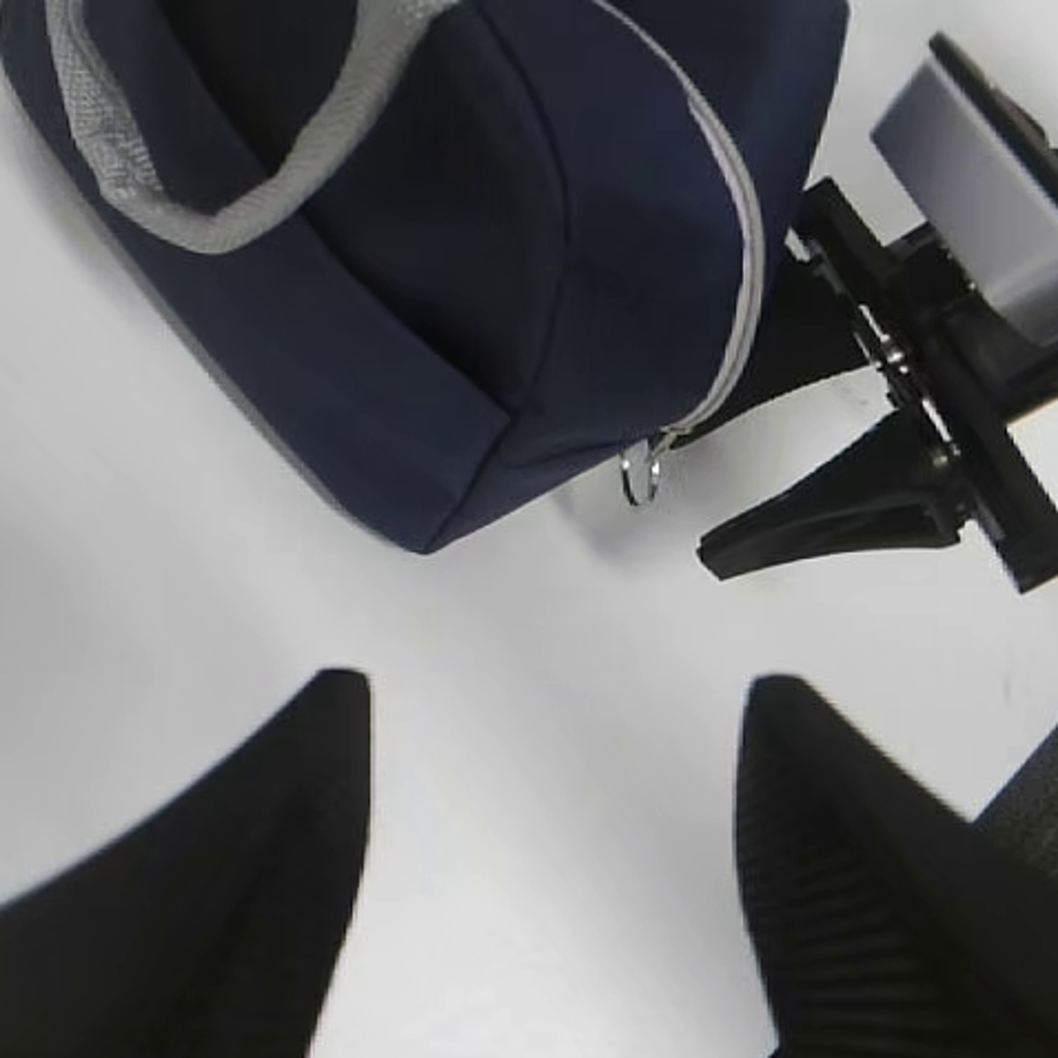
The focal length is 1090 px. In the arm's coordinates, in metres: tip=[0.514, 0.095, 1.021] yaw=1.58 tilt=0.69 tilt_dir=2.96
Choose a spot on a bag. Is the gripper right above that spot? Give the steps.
Bag: pixel (464, 238)
Going straight down, the gripper lands at: (432, 838)
Error right in the picture ≈ -0.008 m (as if seen from straight overhead; perspective puts the point's pixel right of the landing spot)
Error up in the picture ≈ 0.129 m
Picture right, in the arm's axes = (cos(yaw), sin(yaw)) = (cos(1.58), sin(1.58)) = (-0.009, 1.000)
Picture up, in the arm's axes = (-sin(yaw), cos(yaw)) = (-1.000, -0.009)
Move = error right × picture right + error up × picture up = -0.008 × (-0.009, 1.000) + 0.129 × (-1.000, -0.009) = (-0.129, -0.009) m
Goal = tip + move = (0.514, 0.095) + (-0.129, -0.009) = (0.385, 0.086) m
Distance to move = √((-0.129)² + (-0.009)²) = 0.129 m
Lined up (within 0.02 m)? 0.129 ≥ 0.02, so no
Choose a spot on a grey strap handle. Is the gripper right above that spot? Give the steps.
Grey strap handle: pixel (364, 72)
Going straight down, the gripper lands at: (432, 838)
Error right in the picture ≈ -0.031 m
Error up in the picture ≈ 0.147 m
Picture right, in the arm's axes = (cos(yaw), sin(yaw)) = (cos(1.58), sin(1.58)) = (-0.009, 1.000)
Picture up, in the arm's axes = (-sin(yaw), cos(yaw)) = (-1.000, -0.009)
Move = error right × picture right + error up × picture up = -0.031 × (-0.009, 1.000) + 0.147 × (-1.000, -0.009) = (-0.147, -0.032) m
Goal = tip + move = (0.514, 0.095) + (-0.147, -0.032) = (0.367, 0.063) m
Distance to move = √((-0.147)² + (-0.032)²) = 0.150 m
Lined up (within 0.02 m)? 0.150 ≥ 0.02, so no
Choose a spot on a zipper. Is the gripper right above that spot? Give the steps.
Zipper: pixel (726, 149)
Going straight down, the gripper lands at: (432, 838)
Error right in the picture ≈ 0.045 m
Error up in the picture ≈ 0.138 m
Picture right, in the arm's axes = (cos(yaw), sin(yaw)) = (cos(1.58), sin(1.58)) = (-0.009, 1.000)
Picture up, in the arm's axes = (-sin(yaw), cos(yaw)) = (-1.000, -0.009)
Move = error right × picture right + error up × picture up = 0.045 × (-0.009, 1.000) + 0.138 × (-1.000, -0.009) = (-0.138, 0.044) m
Goal = tip + move = (0.514, 0.095) + (-0.138, 0.044) = (0.376, 0.139) m
Distance to move = √((-0.138)² + 0.044²) = 0.145 m
Lined up (within 0.02 m)? 0.145 ≥ 0.02, so no
